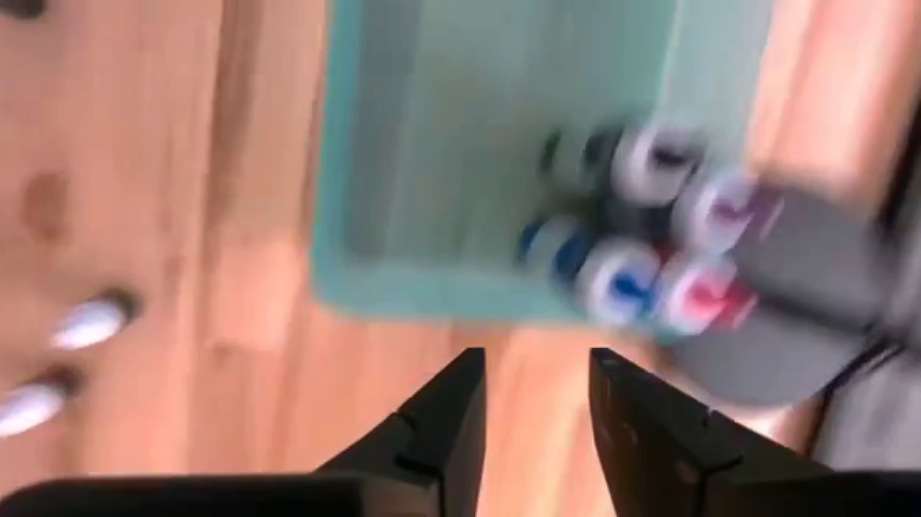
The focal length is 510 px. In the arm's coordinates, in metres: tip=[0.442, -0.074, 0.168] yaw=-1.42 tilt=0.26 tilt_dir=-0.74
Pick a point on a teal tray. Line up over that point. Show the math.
Teal tray: pixel (463, 75)
Where the gripper would land: (449, 255)
Gap right in the image ≈ 0.008 m
Gap up in the image ≈ 0.093 m
Image right, in the arm's axes = (cos(yaw), sin(yaw)) = (cos(-1.42), sin(-1.42)) = (0.150, -0.989)
Image up, in the arm's axes = (-sin(yaw), cos(yaw)) = (0.989, 0.150)
Move = gap right × image right + gap up × image up = 0.008 × (0.150, -0.989) + 0.093 × (0.989, 0.150) = (0.093, 0.006) m
Goal = tip + move = (0.442, -0.074) + (0.093, 0.006) = (0.535, -0.068) m
Distance to move = √(0.093² + 0.006²) = 0.093 m
Already lined up (within 0.02 m)? 0.093 ≥ 0.02, so no
